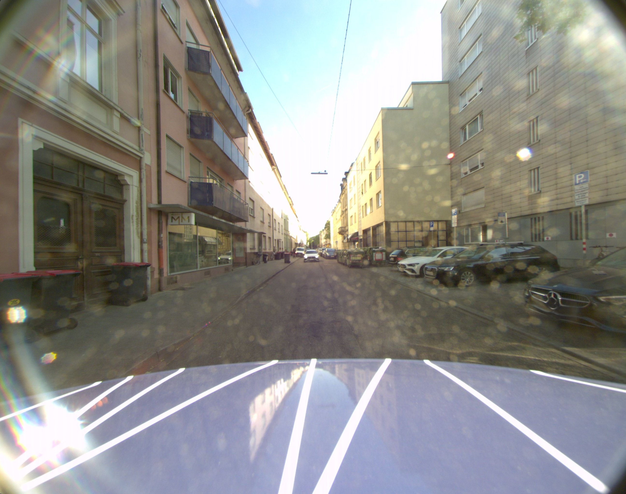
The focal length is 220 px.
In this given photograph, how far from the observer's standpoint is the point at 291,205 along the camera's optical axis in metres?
52.2

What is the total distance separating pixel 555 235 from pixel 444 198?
29.6 feet

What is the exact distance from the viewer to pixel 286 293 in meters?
8.16

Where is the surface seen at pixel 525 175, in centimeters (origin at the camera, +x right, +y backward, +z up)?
(1222, -1274, 428)

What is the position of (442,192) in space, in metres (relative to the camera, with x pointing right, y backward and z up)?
(11.37, -19.42, 5.00)

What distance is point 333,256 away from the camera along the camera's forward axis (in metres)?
31.6

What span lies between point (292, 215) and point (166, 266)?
49.1 meters

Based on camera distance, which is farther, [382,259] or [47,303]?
[382,259]

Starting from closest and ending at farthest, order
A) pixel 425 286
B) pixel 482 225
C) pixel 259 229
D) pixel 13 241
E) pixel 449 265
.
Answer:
pixel 13 241 < pixel 449 265 < pixel 425 286 < pixel 482 225 < pixel 259 229

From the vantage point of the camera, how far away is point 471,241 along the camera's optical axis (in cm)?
1737

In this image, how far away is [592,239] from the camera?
9823 millimetres

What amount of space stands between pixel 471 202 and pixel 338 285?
14851mm

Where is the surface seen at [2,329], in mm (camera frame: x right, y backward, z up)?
(-4207, -2968, -1080)

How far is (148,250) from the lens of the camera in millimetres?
6777

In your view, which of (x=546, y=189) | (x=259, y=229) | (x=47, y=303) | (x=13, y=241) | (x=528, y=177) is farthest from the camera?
(x=259, y=229)

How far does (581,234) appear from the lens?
33.5 feet

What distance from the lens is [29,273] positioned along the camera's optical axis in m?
4.02

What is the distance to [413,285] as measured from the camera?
9.19 m

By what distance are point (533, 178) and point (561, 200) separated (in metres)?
2.14

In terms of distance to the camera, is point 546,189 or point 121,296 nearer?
point 121,296

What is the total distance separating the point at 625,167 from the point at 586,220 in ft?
7.80

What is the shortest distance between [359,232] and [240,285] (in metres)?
23.4

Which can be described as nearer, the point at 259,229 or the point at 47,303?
the point at 47,303
